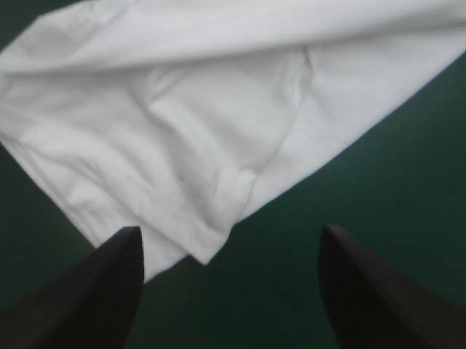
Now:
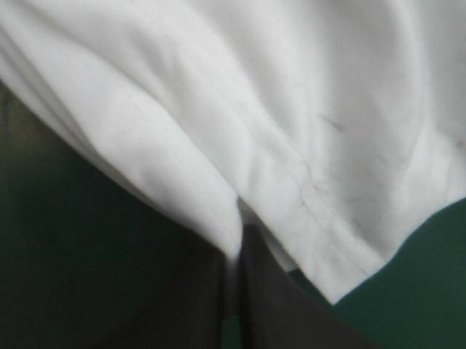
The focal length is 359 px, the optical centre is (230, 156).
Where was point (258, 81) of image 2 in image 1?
[169, 158]
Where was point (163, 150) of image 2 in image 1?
[133, 201]
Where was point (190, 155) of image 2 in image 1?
[147, 201]
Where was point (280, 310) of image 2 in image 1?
on the gripper
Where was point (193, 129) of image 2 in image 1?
[146, 189]
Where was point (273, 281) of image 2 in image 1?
on the gripper
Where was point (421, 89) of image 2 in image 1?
[252, 134]
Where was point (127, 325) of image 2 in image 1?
on the gripper
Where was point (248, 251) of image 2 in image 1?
on the gripper
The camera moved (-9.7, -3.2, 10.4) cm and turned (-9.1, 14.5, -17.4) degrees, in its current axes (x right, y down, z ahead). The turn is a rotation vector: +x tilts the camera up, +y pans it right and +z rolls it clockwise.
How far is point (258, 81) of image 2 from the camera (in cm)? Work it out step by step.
Match in image 1: (169, 158)
Lens distortion: small
Without the rotation = (169, 158) rotated by (9.1, -14.5, 17.4) degrees = (80, 64)
Shift in x = 80 - 258 = -178 px
Pixels from centre = 80 - 230 = -150 px
Depth = (focal length * move right - pixels from centre * move ahead) / shift = (359 * (-9.7) - (-150) * 10.4) / (-178) = (-3482.3 - (-1560)) / (-178) = -1922.3 / (-178) = 10.8 cm
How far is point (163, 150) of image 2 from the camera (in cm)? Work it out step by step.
Match in image 1: (133, 201)
Lens distortion: small
Without the rotation = (133, 201) rotated by (9.1, -14.5, 17.4) degrees = (26, 97)
Shift in x = 26 - 163 = -137 px
Pixels from centre = 26 - 230 = -204 px
Depth = (focal length * move right - pixels from centre * move ahead) / shift = (359 * (-9.7) - (-204) * 10.4) / (-137) = (-3482.3 - (-2121.6)) / (-137) = -1360.7 / (-137) = 9.9 cm
